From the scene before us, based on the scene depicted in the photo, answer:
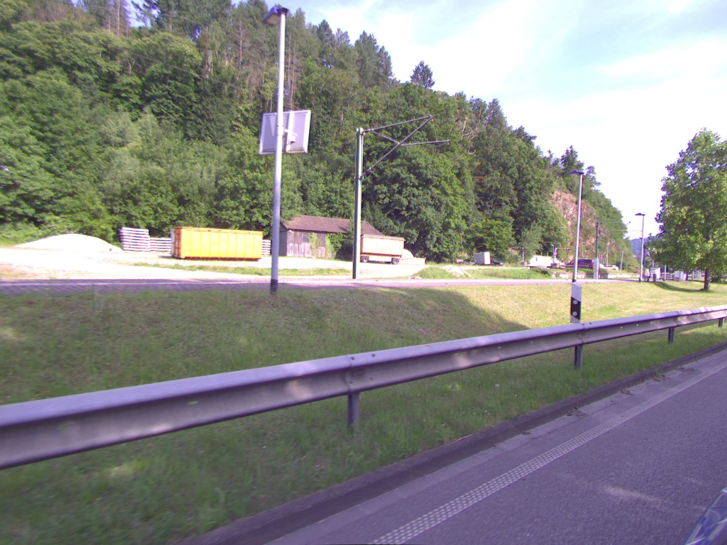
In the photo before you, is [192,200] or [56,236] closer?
[56,236]

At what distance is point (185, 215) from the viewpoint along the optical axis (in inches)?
2419

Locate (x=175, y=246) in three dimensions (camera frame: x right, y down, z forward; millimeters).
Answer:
(-15845, -2091, 38321)

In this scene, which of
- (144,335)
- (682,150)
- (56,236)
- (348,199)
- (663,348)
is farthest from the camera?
(348,199)

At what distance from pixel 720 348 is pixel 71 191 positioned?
2664 inches

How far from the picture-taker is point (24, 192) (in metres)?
53.5

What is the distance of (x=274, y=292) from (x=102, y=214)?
191 ft

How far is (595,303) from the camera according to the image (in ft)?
50.1

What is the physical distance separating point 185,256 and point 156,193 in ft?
93.4

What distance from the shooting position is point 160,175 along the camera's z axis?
59.5m

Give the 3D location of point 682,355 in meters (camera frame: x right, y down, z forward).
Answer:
(5.28, 1.33, 7.36)

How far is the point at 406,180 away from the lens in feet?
245

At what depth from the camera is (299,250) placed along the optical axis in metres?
60.9

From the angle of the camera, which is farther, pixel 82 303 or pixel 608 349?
pixel 608 349

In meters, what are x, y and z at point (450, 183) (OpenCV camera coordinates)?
(15.41, -15.25, 79.34)

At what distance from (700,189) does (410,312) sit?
110 ft

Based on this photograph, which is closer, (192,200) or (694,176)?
(694,176)

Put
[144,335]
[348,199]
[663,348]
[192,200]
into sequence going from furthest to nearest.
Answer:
[348,199]
[192,200]
[663,348]
[144,335]

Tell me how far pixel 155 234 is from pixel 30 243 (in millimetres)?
15300

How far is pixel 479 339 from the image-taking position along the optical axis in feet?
27.4

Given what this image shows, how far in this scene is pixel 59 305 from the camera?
5.07 m

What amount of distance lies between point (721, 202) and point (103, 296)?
38.3m

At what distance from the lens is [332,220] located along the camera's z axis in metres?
67.8
